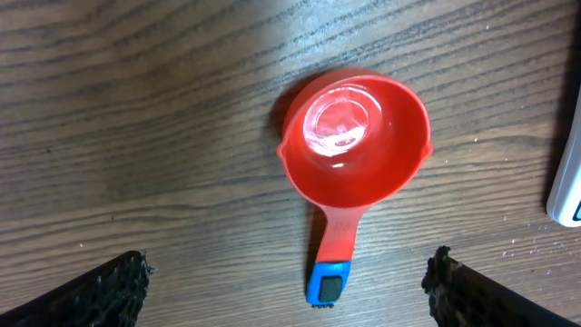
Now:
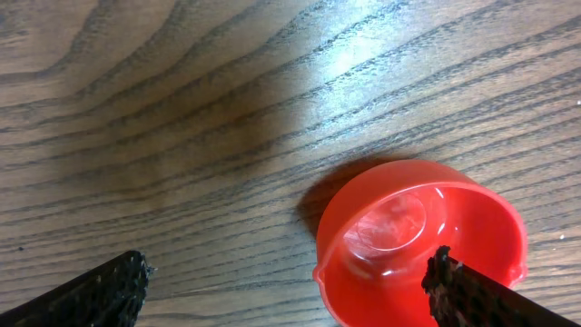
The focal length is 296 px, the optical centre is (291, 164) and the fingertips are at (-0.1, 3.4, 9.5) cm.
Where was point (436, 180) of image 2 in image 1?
[363, 74]
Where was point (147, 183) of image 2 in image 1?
[147, 94]
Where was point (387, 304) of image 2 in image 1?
[338, 187]
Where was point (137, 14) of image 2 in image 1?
out of view
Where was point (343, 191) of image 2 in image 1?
[301, 94]
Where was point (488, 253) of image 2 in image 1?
[410, 141]
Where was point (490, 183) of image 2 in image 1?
[420, 95]
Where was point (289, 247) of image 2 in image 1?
[263, 148]
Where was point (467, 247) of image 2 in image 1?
[396, 139]
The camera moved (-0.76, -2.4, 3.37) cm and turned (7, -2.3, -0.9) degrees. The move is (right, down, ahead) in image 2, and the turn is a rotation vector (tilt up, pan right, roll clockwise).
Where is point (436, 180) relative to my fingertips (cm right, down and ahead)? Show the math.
Same point in image 1: (363, 74)
Lens distortion: small
With the camera's turn undone = (363, 74) rotated by (-7, 2.3, 0.9) degrees = (375, 113)
Disparity in y = 113 - 180 = -67 px
Pixels from centre = 113 - 164 = -51 px
Depth = (focal length × move down - pixels from centre × move ahead) / disparity = (296 × (-2.4) - (-51) × 3.37) / (-67) = (-710.4 - (-171.87)) / (-67) = -538.53 / (-67) = 8.0 cm
Right of the camera = (x - centre x) × depth / focal length = (436 - 291) × 8.0 / 296 = 3.9 cm
Down from the camera = (y - centre y) × depth / focal length = (180 - 164) × 8.0 / 296 = 0.4 cm
From the fingertips = (right, down, depth) - fingertips = (3.9, 0.4, 8.0) - (-0.1, 3.4, 9.5) = (4.0, -3.0, -1.5) cm
Would the fingertips close on that exact spot? no
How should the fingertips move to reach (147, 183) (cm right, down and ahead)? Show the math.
Same point in image 1: (147, 94)
Lens distortion: small
With the camera's turn undone = (147, 94) rotated by (-7, 2.3, 0.9) degrees = (165, 130)
Disparity in y = 130 - 183 = -53 px
Pixels from centre = 130 - 164 = -34 px
Depth = (focal length × move down - pixels from centre × move ahead) / disparity = (296 × (-2.4) - (-34) × 3.37) / (-53) = (-710.4 - (-114.58)) / (-53) = -595.82 / (-53) = 11.2 cm
Right of the camera = (x - centre x) × depth / focal length = (147 - 291) × 11.2 / 296 = -5.4 cm
Down from the camera = (y - centre y) × depth / focal length = (183 - 164) × 11.2 / 296 = 0.7 cm
From the fingertips = (right, down, depth) - fingertips = (-5.4, 0.7, 11.2) - (-0.1, 3.4, 9.5) = (-5.3, -2.7, 1.7) cm
Would the fingertips close on that exact spot? no
